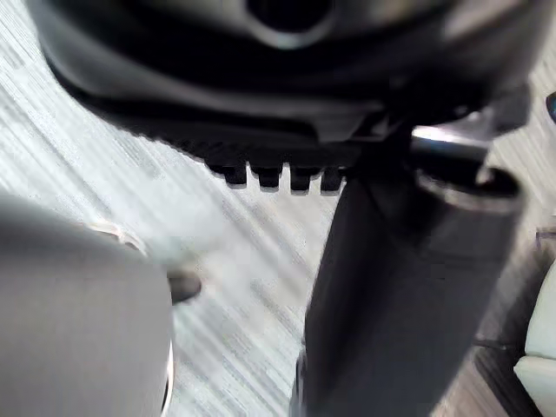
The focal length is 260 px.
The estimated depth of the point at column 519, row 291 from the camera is 931 mm.
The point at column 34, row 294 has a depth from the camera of 135 mm.
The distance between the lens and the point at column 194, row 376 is 519 mm.
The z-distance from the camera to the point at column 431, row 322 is 45 mm.
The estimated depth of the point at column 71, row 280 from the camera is 160 mm.
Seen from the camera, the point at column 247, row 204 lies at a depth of 598 mm.
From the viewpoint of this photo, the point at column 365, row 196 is 50 mm away.
